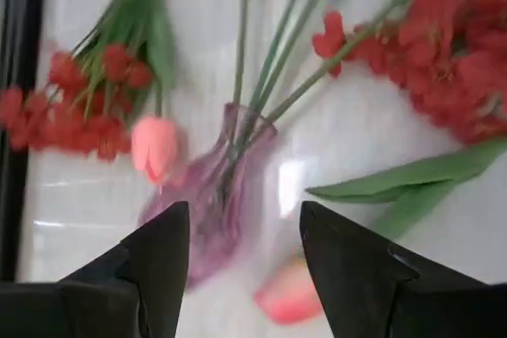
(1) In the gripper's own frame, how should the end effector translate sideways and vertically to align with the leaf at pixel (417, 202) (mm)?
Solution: Right by 96 mm, then down by 24 mm
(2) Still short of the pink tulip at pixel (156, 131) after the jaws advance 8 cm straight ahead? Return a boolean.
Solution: True
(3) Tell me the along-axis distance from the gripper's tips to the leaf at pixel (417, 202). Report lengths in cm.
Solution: Roughly 5.7 cm
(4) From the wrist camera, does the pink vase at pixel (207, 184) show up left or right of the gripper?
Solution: Left
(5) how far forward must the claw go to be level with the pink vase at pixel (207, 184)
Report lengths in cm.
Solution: Roughly 10.3 cm
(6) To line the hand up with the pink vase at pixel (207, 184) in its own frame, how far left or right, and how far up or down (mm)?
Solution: Left by 15 mm, then down by 34 mm
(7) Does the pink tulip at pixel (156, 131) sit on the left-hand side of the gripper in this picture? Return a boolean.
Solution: True
